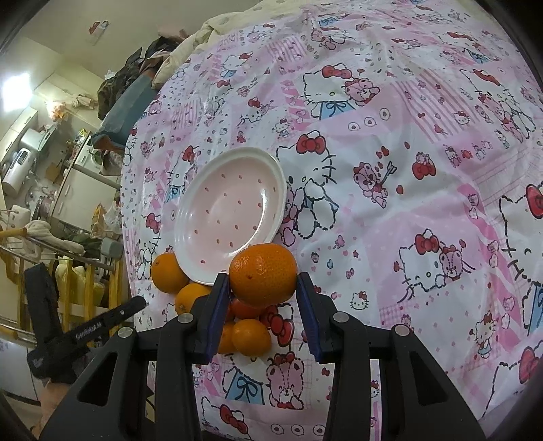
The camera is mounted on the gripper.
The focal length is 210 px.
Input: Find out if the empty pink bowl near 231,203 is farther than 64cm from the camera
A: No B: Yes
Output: A
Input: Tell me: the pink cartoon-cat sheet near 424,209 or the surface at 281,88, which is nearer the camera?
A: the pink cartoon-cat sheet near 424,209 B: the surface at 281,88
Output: A
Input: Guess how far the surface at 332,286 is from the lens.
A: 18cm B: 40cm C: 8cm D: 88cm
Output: A
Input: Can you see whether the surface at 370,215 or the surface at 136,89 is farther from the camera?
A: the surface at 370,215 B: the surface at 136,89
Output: B
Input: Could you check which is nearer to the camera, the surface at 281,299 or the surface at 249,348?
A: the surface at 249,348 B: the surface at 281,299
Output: B
